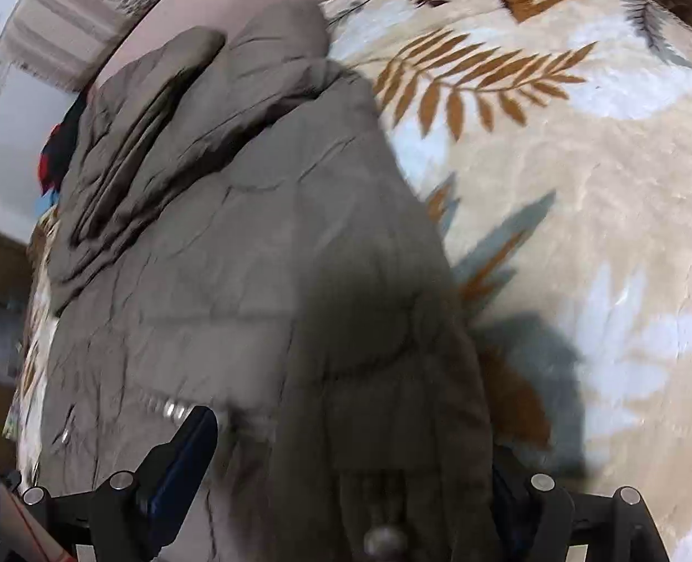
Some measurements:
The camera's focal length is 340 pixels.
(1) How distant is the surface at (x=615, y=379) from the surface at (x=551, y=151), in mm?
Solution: About 104 millimeters.
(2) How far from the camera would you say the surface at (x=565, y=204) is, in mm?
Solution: About 118 millimeters.
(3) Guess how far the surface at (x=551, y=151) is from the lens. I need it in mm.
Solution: About 131 millimeters.
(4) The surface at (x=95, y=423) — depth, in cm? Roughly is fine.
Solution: About 20 centimeters.
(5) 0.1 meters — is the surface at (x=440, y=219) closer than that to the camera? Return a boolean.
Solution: False
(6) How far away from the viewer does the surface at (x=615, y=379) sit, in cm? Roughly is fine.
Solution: About 9 centimeters.
